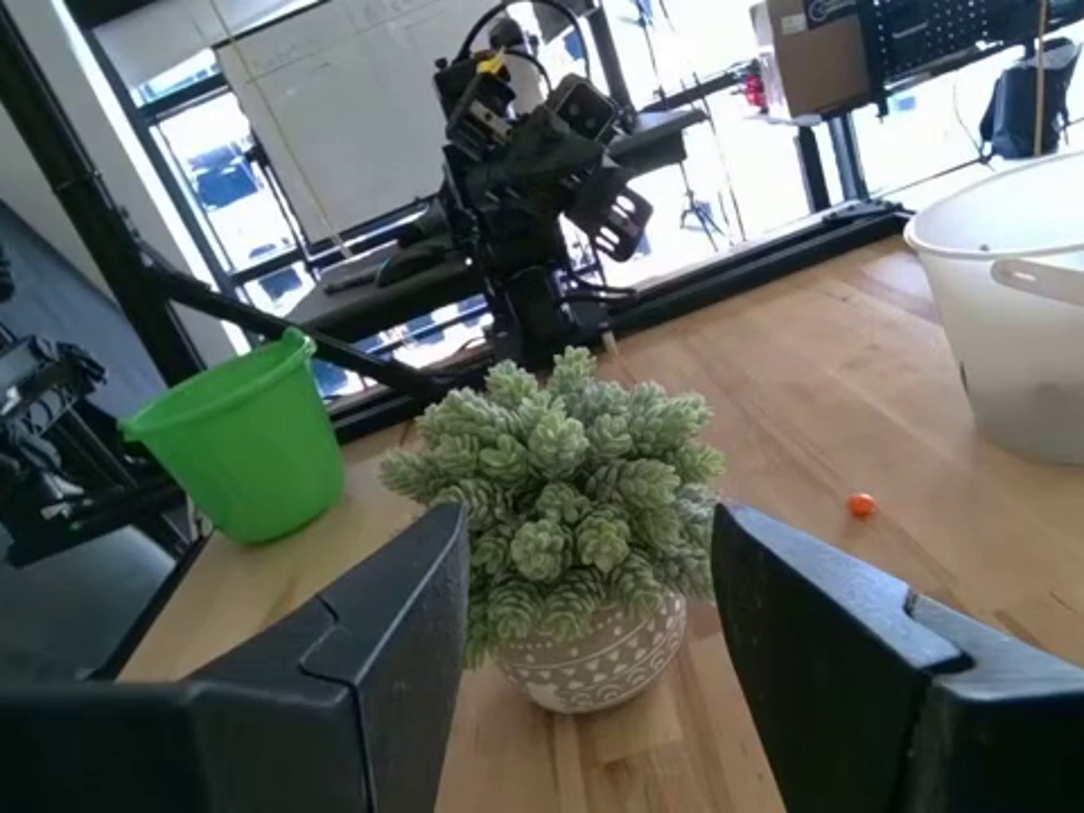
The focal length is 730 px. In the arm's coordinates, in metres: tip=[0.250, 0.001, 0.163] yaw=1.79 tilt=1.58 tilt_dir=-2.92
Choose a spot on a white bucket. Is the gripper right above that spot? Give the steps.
White bucket: at (1082, 249)
Where the gripper would land: below the picture
Error right in the picture ≈ 0.201 m
Error up in the picture ≈ 0.199 m
Picture right, in the arm's axes = (cos(yaw), sin(yaw)) = (cos(1.79), sin(1.79)) = (-0.217, 0.976)
Picture up, in the arm's axes = (-sin(yaw), cos(yaw)) = (-0.976, -0.217)
Move = error right * picture right + error up * picture up = 0.201 * (-0.217, 0.976) + 0.199 * (-0.976, -0.217) = (-0.238, 0.153) m
Goal = tip + move = (0.250, 0.001) + (-0.238, 0.153) = (0.012, 0.154) m
Length of the move = sqrt((-0.238)^2 + 0.153^2) = 0.283 m
Lined up (within 0.02 m)? 0.283 >= 0.02, so no
